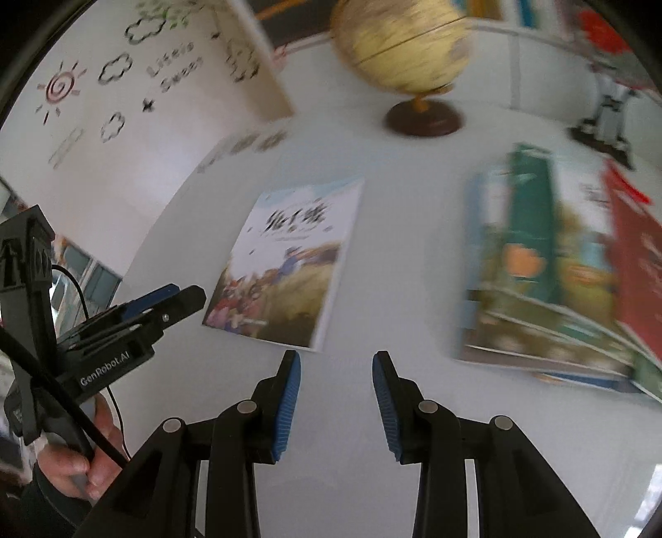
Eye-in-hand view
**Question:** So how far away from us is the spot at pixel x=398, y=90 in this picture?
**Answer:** It's roughly 28.4 cm from the lens.

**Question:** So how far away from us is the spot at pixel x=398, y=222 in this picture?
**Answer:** It's roughly 25.9 cm from the lens.

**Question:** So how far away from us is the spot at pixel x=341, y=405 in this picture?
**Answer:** It's roughly 19.5 cm from the lens.

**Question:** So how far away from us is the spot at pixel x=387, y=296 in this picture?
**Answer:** It's roughly 22.6 cm from the lens.

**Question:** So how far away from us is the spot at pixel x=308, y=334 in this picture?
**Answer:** It's roughly 23.3 cm from the lens.

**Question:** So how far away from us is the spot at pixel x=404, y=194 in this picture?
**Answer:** It's roughly 27.4 cm from the lens.

